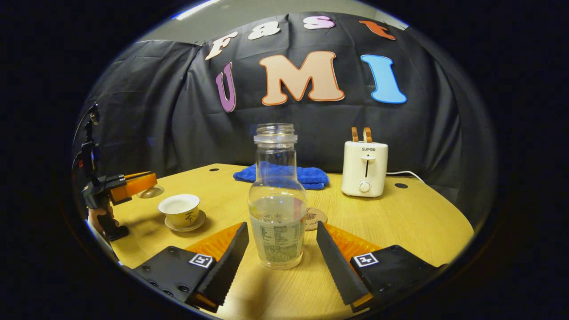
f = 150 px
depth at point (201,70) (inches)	27.9
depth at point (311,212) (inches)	11.3
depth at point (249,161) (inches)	30.9
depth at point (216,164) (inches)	34.6
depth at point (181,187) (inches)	17.8
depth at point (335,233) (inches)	4.6
